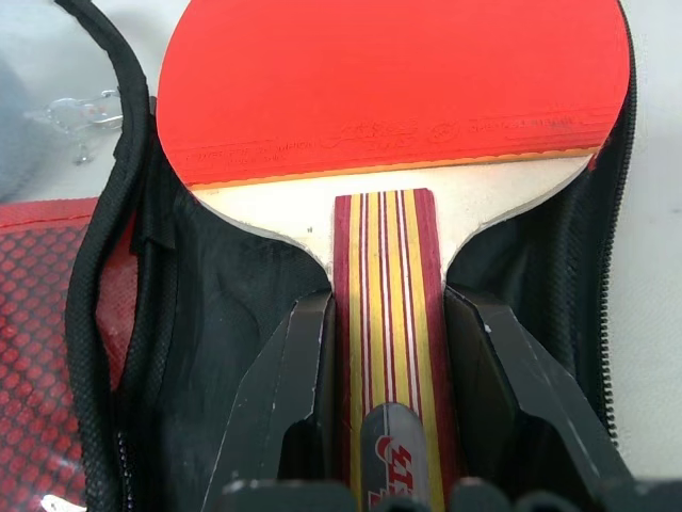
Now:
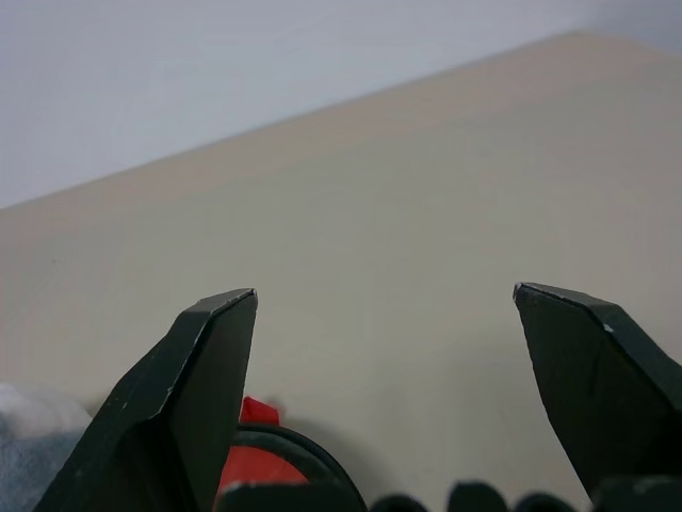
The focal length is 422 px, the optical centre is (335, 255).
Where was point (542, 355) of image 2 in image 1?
on the gripper
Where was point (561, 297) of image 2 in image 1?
on the gripper
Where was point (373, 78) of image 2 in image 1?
out of view
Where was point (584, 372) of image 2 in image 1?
on the gripper
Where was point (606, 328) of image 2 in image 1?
on the gripper
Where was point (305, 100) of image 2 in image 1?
out of view
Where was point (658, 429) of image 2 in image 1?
on the gripper
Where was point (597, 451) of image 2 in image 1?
on the gripper
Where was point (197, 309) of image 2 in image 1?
on the gripper
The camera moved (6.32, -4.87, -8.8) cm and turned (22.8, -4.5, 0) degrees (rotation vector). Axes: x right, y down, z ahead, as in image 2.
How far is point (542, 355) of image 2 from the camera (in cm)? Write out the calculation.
Match in image 1: it moves with the camera, so can't triangulate
Estimated depth ≈ 8.9 cm
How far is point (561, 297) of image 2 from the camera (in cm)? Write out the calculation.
Match in image 1: it moves with the camera, so can't triangulate
Estimated depth ≈ 8.3 cm
